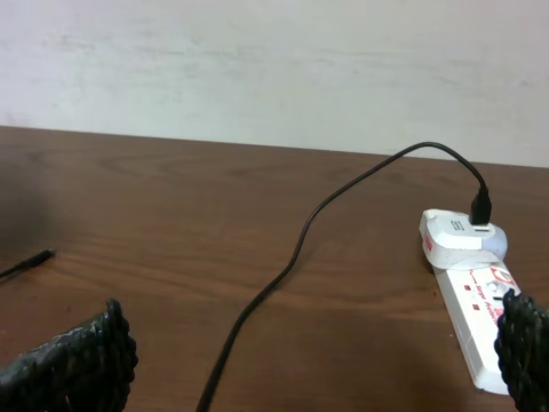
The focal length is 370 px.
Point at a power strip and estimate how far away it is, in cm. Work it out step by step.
Location: (464, 247)
Opposite edges: (447, 309), (514, 284)
Size in pixels = √((514 − 447)² + (309 − 284)²) = 72 px
Actual size ≈ 6.2 cm
Distance = focal length × actual size / size in pixels = 370 × 6.2 / 72 = 31.9 cm
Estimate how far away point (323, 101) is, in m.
0.575
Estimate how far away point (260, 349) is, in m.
0.284
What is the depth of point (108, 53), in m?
0.556
